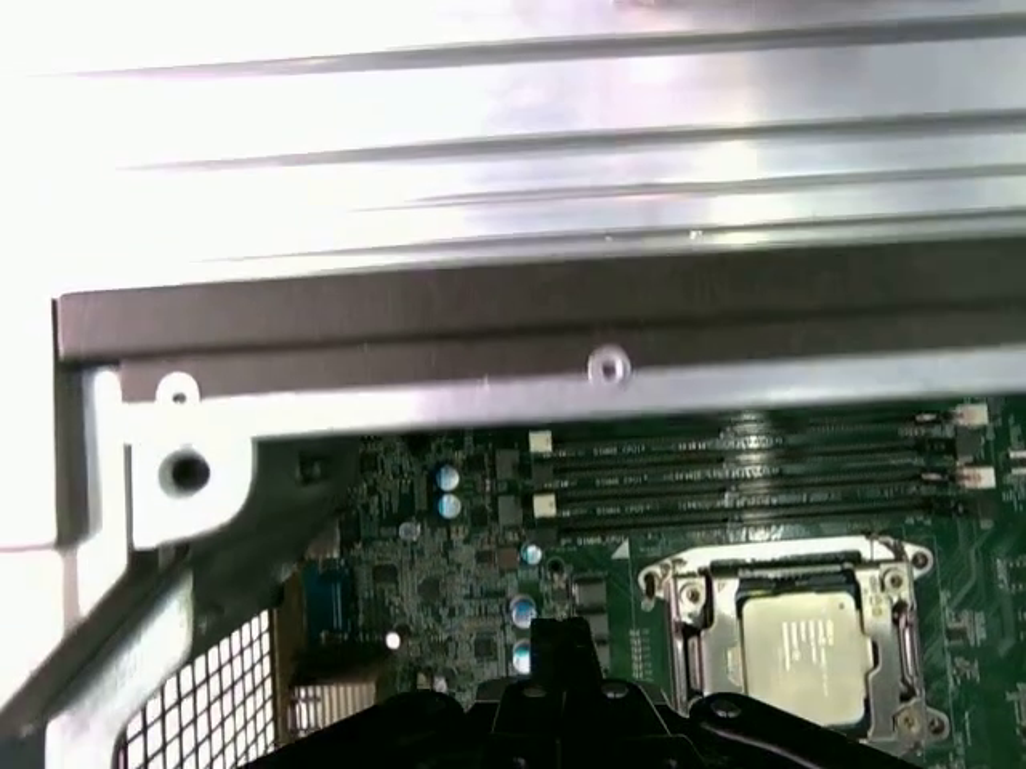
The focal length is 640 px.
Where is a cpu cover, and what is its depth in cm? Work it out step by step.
Pixel: (903, 641)
Edge pixels: (674, 661), (917, 642)
Span in the image = sqrt((917 - 674)^2 + (661 - 642)^2) = 244 px
True span ≈ 8.2 cm
Depth = focal length * true span / span in the image = 640 * 8.2 / 244 = 21.5 cm
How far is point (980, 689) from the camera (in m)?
0.216
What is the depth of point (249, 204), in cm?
25.5
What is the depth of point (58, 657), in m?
0.076
